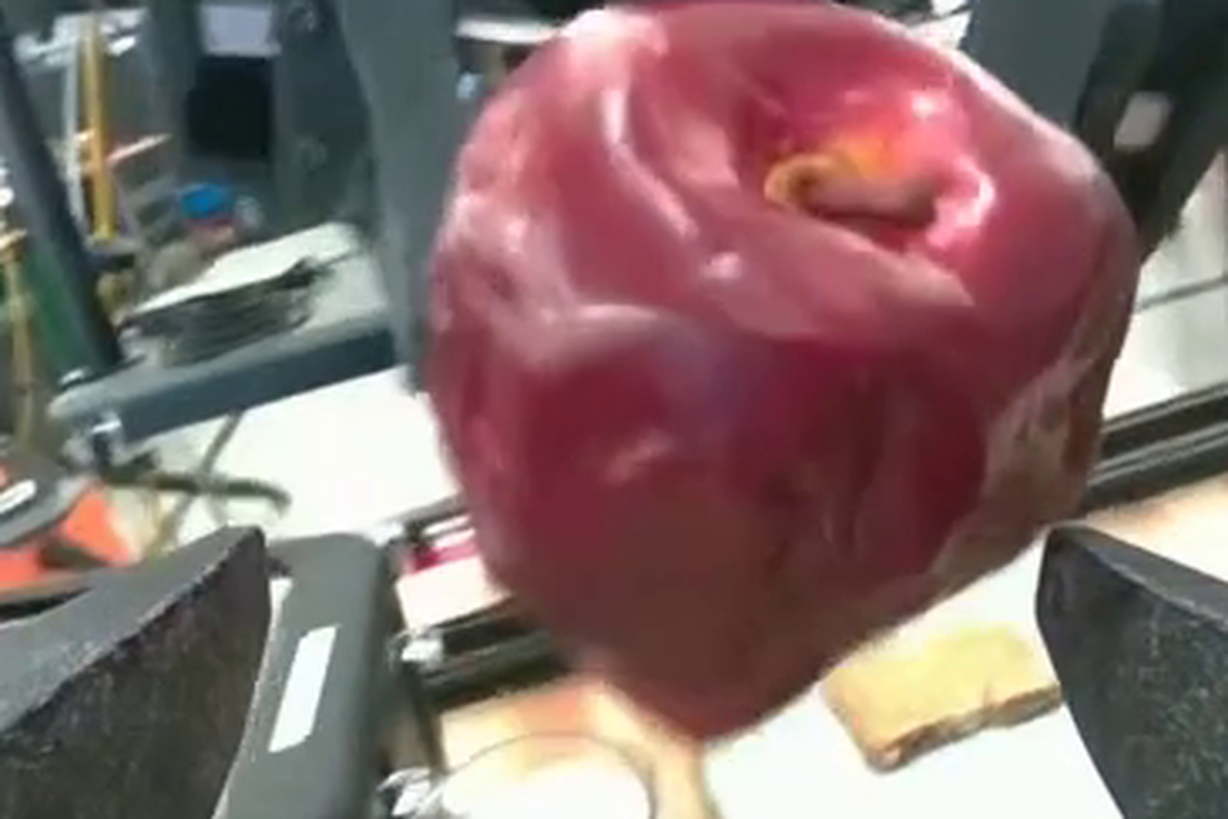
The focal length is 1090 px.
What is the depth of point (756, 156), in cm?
10.1
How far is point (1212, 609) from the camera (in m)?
0.084
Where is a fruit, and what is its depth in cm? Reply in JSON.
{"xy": [783, 374], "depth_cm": 8.9}
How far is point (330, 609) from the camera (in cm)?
46.4
